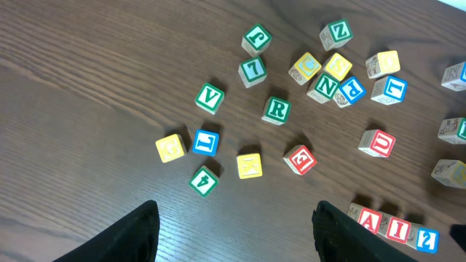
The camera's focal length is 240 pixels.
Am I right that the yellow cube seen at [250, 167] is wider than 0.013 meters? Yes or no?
yes

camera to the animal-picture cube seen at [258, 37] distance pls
0.328 meters

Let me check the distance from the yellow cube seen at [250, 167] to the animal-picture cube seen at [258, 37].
0.178 meters

